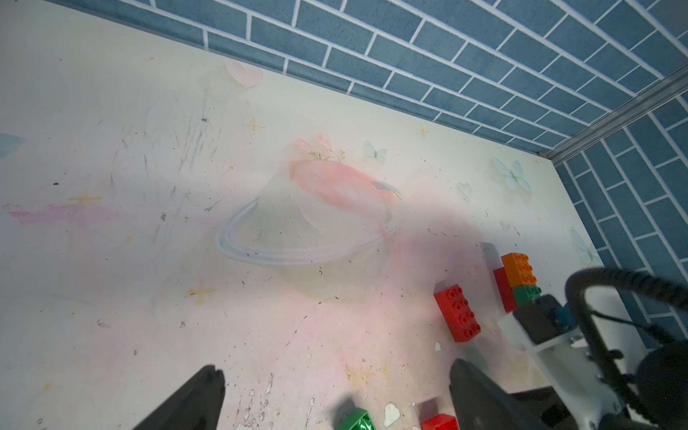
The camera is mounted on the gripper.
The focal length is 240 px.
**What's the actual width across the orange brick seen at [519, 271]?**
38 mm

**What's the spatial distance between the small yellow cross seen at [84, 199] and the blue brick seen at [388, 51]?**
443 mm

